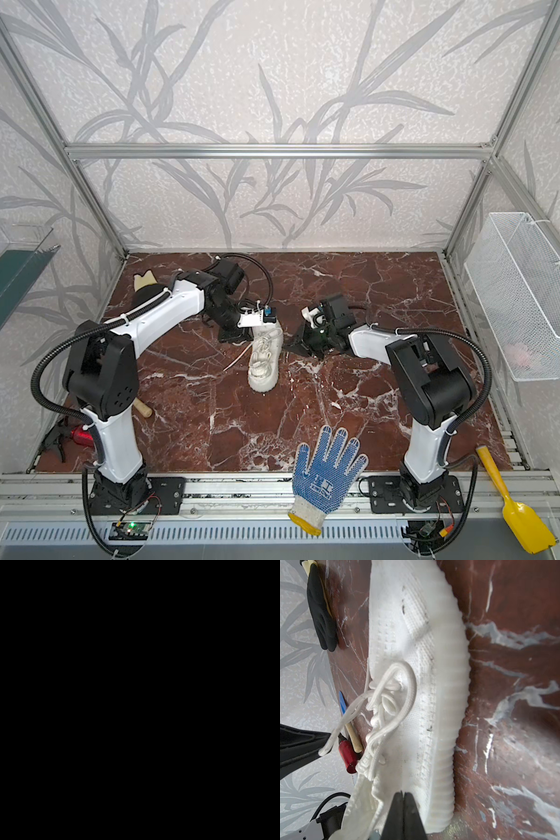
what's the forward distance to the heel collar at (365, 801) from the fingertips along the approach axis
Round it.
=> ~5 centimetres
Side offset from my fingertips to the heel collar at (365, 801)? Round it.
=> left: 3 centimetres
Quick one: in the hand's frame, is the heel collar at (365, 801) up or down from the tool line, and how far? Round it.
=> down: 7 centimetres
